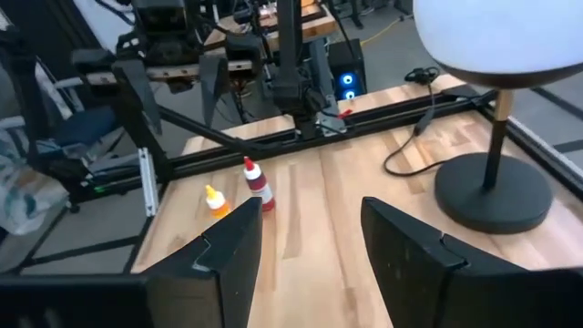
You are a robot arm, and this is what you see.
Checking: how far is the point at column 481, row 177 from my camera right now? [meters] It's about 0.46 meters away.
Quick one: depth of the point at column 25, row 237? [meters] Estimated at 2.20 meters.
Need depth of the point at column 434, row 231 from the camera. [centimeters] Around 8 centimeters.
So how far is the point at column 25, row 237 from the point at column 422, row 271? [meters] Best guess: 2.99 meters.
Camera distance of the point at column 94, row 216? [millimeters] That's 2176 millimeters.
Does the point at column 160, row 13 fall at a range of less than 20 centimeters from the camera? no
